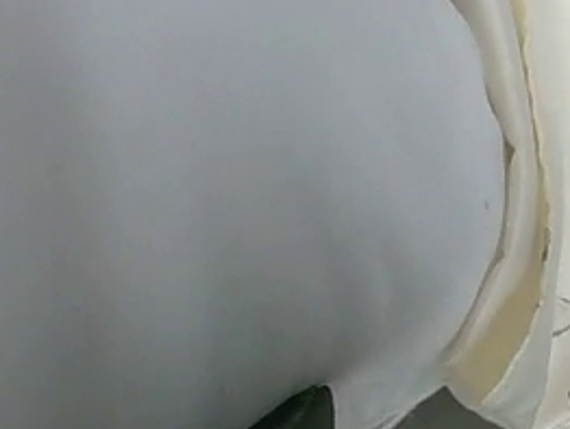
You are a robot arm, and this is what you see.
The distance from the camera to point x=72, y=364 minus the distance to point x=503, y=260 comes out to -4.9 centimeters.
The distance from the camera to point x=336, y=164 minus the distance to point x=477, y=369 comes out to -3.0 centimeters.
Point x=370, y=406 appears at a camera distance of 17.0 centimeters.
